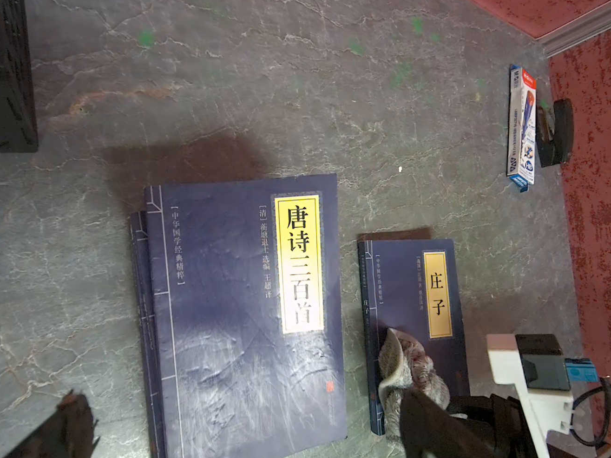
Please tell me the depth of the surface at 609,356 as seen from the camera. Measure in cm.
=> It's 68.2 centimetres away.
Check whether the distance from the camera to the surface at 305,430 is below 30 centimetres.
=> yep
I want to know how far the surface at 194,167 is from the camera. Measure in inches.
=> That's 10.0 inches.
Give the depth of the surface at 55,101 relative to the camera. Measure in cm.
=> Estimated at 19.5 centimetres.
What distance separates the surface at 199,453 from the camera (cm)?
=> Approximately 18.9 centimetres.
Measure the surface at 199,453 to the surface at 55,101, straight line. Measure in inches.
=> roughly 9.7 inches
